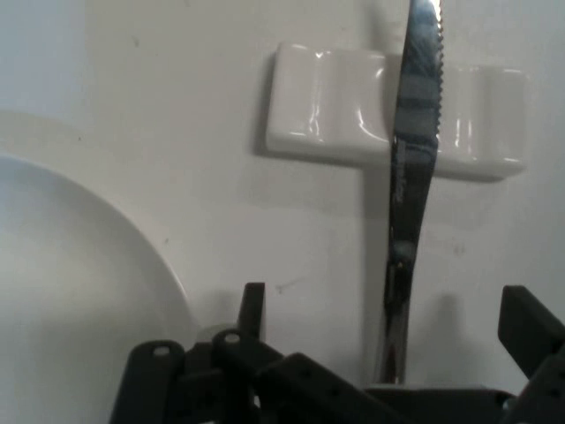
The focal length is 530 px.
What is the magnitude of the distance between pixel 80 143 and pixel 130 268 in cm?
5.8

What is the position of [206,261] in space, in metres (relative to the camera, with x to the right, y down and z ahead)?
(-0.032, 0.021, 0.224)

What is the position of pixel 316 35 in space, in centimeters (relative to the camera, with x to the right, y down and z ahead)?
(1.4, -7.5, 22.9)

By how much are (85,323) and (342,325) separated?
10.5 cm

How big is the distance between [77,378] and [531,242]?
0.197m

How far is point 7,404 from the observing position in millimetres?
215

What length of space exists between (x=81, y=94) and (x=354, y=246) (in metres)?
0.131

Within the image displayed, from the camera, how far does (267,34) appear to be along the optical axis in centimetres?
22.9

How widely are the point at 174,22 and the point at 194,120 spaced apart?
1.67 inches

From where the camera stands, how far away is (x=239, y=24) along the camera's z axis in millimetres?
228

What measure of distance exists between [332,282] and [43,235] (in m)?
0.118

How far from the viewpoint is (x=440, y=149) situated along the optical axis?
0.701 ft

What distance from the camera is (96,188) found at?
0.223 metres

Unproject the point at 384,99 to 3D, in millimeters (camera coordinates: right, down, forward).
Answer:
(41, -45, 214)

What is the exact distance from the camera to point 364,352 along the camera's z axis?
0.225 meters

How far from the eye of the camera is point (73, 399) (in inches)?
8.51

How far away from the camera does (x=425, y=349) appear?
226 millimetres

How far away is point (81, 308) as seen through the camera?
0.709 feet
